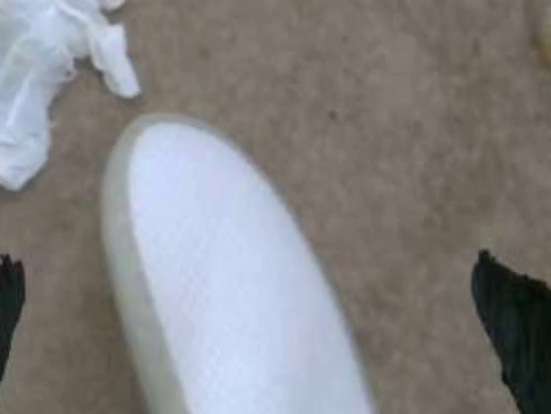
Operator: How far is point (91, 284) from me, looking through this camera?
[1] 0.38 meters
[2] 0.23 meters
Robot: 2
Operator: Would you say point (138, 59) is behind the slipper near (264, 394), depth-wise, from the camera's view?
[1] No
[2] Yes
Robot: 2
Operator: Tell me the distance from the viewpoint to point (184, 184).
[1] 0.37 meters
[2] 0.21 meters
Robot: 2
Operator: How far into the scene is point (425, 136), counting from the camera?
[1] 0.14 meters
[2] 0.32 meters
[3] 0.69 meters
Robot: 2
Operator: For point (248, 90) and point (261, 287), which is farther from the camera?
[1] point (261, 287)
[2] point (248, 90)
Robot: 2
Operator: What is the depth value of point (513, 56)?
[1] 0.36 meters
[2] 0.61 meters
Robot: 1
